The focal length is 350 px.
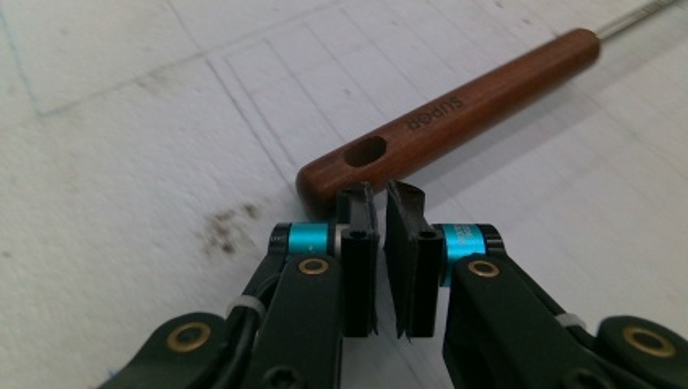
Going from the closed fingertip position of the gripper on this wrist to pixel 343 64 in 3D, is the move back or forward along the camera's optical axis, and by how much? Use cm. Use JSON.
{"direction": "forward", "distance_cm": 3.5}

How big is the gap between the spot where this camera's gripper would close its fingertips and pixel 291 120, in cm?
5.1

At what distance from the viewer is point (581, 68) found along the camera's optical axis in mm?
139

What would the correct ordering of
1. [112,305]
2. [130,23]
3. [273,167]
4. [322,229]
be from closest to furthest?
1. [322,229]
2. [112,305]
3. [273,167]
4. [130,23]

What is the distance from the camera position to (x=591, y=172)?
0.13m

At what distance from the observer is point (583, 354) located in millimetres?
49

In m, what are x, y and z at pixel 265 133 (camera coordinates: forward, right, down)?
(0.132, -0.030, -0.023)

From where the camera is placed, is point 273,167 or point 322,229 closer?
point 322,229

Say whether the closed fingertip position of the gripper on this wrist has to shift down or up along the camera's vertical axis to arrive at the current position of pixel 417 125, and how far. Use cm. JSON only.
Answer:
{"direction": "up", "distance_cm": 2.7}

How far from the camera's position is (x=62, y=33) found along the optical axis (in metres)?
0.15

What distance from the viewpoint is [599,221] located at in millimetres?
121

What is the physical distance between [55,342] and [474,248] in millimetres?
116

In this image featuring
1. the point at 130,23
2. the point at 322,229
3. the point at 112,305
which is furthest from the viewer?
the point at 130,23

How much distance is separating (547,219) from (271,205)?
0.310 feet

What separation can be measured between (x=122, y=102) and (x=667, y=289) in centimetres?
20.2

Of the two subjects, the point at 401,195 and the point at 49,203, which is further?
the point at 49,203

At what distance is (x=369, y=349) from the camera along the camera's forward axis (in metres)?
0.10

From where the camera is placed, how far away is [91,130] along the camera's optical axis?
0.13 metres

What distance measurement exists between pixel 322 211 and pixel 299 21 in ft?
0.34

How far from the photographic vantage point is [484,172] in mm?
128

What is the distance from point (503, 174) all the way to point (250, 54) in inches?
4.46

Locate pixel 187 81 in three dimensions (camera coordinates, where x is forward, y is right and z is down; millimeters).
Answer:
(142, -63, -46)

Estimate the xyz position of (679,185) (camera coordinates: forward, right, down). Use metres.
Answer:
(0.128, 0.123, -0.003)

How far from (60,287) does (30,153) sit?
0.05m

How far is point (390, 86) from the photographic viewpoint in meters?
0.14

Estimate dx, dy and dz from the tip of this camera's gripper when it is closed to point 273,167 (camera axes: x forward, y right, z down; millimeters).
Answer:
(12, -35, -17)

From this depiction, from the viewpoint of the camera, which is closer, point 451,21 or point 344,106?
point 344,106
